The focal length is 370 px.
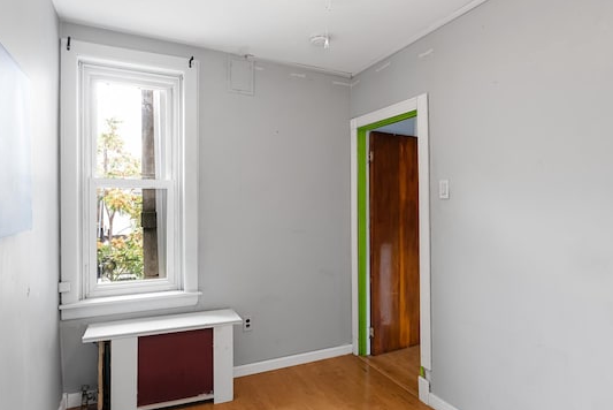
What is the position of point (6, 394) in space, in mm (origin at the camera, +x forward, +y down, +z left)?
(1317, 683, 1084)

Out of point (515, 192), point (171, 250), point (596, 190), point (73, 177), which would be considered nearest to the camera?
point (596, 190)

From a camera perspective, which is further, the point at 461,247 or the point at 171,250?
the point at 171,250

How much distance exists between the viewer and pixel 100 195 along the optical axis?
105 inches

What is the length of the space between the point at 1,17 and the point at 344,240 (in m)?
2.75

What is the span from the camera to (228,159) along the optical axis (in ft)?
9.71

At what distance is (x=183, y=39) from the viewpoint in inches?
108

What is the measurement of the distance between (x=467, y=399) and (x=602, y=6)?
2.17 metres

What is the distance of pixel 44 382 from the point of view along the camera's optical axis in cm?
191

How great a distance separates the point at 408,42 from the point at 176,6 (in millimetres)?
1618

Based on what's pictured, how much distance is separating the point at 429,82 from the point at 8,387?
2760mm

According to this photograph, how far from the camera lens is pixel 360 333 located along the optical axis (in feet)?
11.2

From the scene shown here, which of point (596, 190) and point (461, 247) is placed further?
point (461, 247)

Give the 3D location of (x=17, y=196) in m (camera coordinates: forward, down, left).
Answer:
(1.40, -0.03, 1.10)

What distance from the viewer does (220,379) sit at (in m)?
2.58

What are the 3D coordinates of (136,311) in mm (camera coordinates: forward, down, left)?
(2634, 760, 1218)

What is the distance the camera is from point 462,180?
2.35 m

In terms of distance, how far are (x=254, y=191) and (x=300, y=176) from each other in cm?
44

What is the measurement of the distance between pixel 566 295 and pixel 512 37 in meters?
1.36

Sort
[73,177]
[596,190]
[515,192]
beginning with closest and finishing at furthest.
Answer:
1. [596,190]
2. [515,192]
3. [73,177]

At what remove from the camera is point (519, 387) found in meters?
2.02

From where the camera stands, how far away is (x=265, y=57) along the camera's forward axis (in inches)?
119

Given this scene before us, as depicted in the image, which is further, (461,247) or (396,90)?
(396,90)
